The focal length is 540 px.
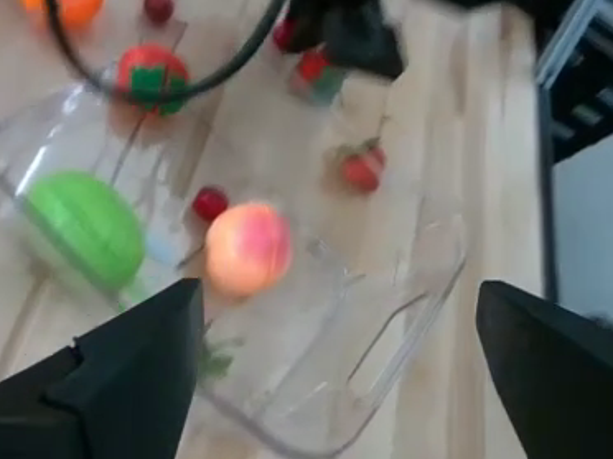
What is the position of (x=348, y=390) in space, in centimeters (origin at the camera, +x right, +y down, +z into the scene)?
(2.7, 10.5, 35.3)

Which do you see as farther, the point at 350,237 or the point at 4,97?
the point at 350,237

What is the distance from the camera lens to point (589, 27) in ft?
2.178

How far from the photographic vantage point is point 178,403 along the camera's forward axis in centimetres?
9.0

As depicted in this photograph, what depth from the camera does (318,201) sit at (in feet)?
1.302

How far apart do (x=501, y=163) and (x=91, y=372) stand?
0.507 metres

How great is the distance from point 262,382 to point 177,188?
0.134 metres

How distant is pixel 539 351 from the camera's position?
86 mm

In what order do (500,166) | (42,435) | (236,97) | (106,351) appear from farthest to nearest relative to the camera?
(500,166)
(236,97)
(106,351)
(42,435)

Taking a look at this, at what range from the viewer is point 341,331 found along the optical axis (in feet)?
1.202

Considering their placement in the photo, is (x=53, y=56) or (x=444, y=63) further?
(x=444, y=63)

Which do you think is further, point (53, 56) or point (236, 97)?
point (236, 97)

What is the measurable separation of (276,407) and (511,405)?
0.249 meters

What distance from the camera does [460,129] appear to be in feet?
1.662

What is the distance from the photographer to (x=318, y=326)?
359 millimetres

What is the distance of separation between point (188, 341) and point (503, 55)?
0.595 meters

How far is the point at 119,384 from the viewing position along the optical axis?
67 mm

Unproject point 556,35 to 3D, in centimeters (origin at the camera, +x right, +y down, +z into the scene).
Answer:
(28.7, -22.4, 60.9)

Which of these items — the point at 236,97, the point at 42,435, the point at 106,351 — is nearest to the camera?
the point at 42,435

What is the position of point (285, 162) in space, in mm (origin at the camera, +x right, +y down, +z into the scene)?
(-16, -50, 395)

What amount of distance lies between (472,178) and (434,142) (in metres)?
0.049

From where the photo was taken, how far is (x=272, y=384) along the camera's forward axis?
0.330 meters

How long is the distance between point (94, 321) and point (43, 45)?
0.184 meters
